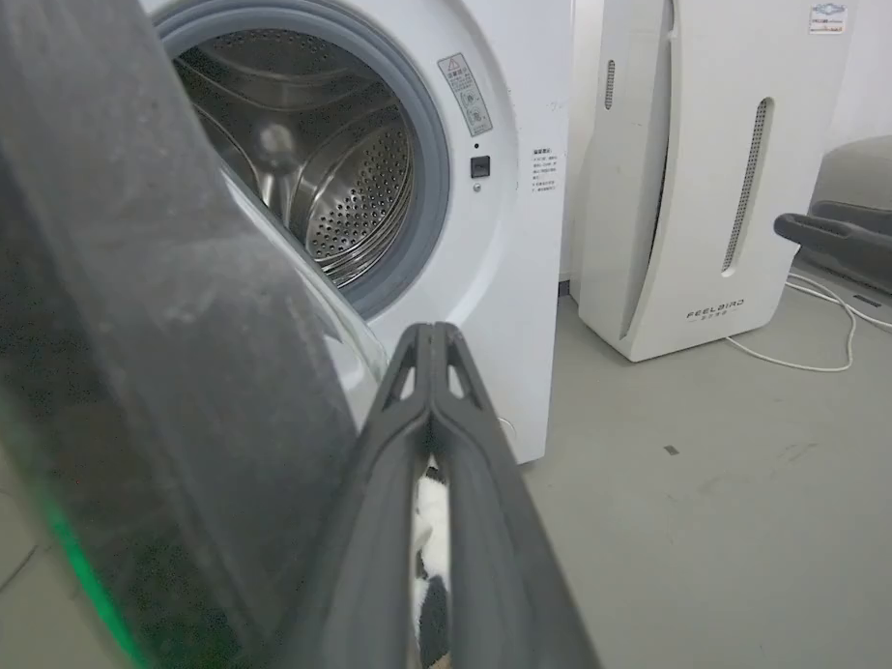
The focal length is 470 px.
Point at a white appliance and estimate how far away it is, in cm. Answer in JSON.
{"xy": [722, 43], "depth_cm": 69.3}
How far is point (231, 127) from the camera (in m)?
0.745
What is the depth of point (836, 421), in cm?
78.7
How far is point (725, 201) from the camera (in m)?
0.813
